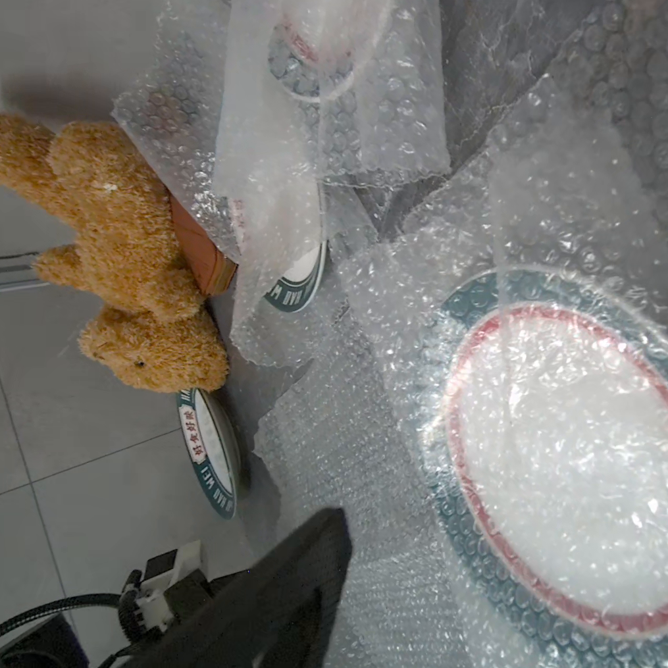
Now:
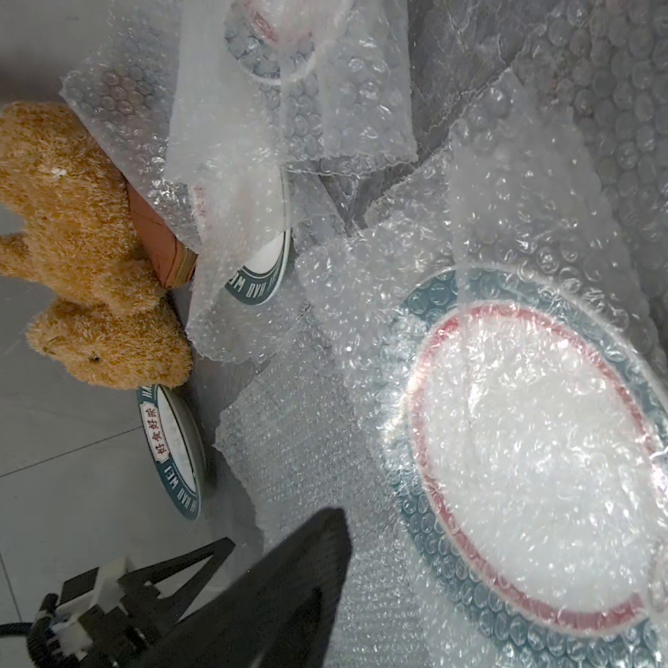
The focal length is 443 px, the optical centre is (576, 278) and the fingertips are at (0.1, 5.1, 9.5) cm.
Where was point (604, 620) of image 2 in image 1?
[650, 621]
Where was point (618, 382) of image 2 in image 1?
[661, 379]
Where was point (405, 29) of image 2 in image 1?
[438, 48]
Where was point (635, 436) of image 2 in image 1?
out of view
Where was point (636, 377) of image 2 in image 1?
out of view
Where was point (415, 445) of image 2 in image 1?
[453, 447]
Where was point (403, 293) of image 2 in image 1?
[444, 296]
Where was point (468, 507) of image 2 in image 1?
[507, 508]
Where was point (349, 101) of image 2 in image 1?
[387, 118]
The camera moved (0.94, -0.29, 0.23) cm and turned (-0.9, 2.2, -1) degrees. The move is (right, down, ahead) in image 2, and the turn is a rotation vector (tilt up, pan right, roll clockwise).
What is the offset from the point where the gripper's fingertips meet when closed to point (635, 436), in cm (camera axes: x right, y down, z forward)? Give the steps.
In image 1: out of view, so can't triangulate
Depth: about 17.9 cm
Right of the camera: about 2.4 cm
Down from the camera: about 6.0 cm
Offset = (right, down, depth) - fingertips = (2.4, 6.0, 17.9) - (0.1, 5.1, 9.5) = (2.3, 0.9, 8.4) cm
Would closing now pinch that exact spot? no
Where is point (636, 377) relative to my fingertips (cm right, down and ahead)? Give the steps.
In image 1: out of view, so can't triangulate
Depth: about 17.6 cm
Right of the camera: about 2.4 cm
Down from the camera: about 3.7 cm
Offset = (right, down, depth) - fingertips = (2.4, 3.7, 17.6) - (0.1, 5.1, 9.5) = (2.3, -1.4, 8.1) cm
Would closing now pinch that exact spot? no
